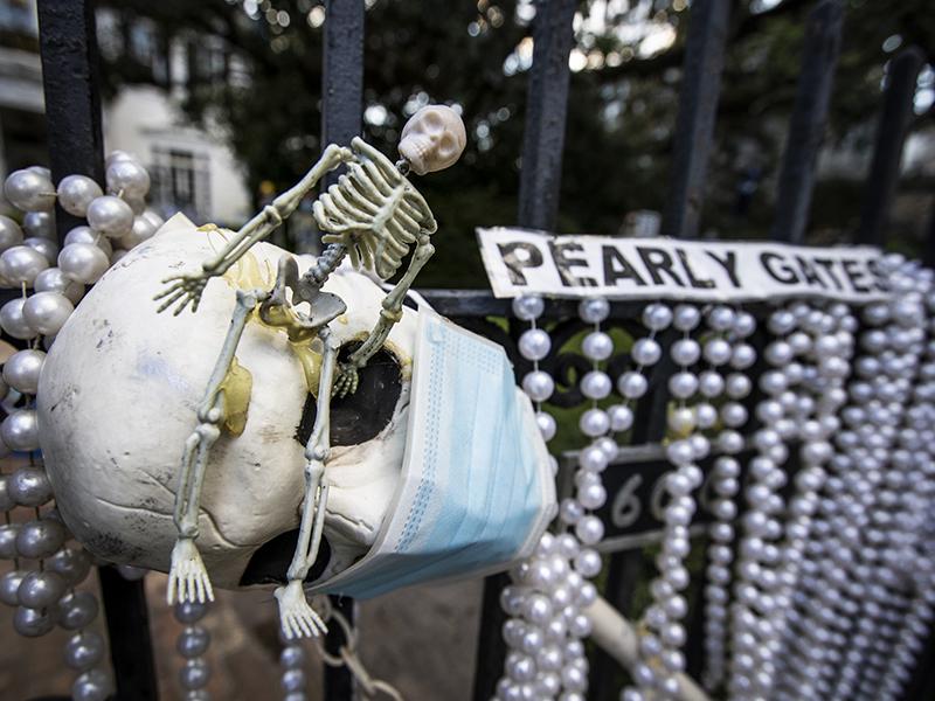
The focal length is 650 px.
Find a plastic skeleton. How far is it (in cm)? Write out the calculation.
Pixel: (353, 233)
Edge pixels: (203, 597), (428, 106)
Size in the image = √((428 − 203)² + (597 − 106)²) = 540 px
Real size ≈ 22.8 cm
Distance from the camera = focal length × real size ÷ size in the image = 650 × 22.8 ÷ 540 = 27.4 cm
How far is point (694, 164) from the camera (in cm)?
51.2
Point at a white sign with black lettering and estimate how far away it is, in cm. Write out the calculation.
Pixel: (673, 269)
Edge pixels: (484, 262), (884, 279)
Size in the image = √((884 − 484)² + (279 − 262)²) = 400 px
Real size ≈ 30.6 cm
Distance from the camera = focal length × real size ÷ size in the image = 650 × 30.6 ÷ 400 = 49.7 cm
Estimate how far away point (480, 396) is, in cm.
35.2
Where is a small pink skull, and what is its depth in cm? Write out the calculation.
Pixel: (433, 139)
Edge pixels: (411, 168), (454, 110)
Size in the image = √((454 − 411)² + (168 − 110)²) = 72 px
Real size ≈ 3.2 cm
Distance from the camera = focal length × real size ÷ size in the image = 650 × 3.2 ÷ 72 = 28.9 cm
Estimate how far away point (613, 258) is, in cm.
48.0
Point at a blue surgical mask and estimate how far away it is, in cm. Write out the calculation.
Pixel: (459, 471)
Edge pixels: (431, 581), (492, 342)
Size in the image = √((492 − 431)² + (581 − 342)²) = 247 px
Real size ≈ 12.8 cm
Distance from the camera = focal length × real size ÷ size in the image = 650 × 12.8 ÷ 247 = 33.7 cm
